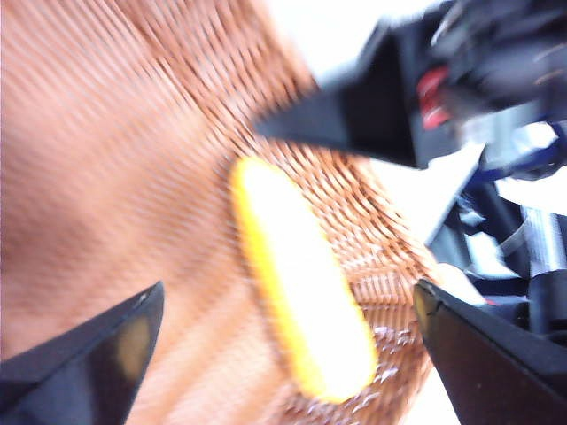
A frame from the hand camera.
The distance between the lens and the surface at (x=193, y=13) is 21.9 cm.
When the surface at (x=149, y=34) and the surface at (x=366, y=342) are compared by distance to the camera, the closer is the surface at (x=149, y=34).
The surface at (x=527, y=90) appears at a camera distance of 16.3 cm.
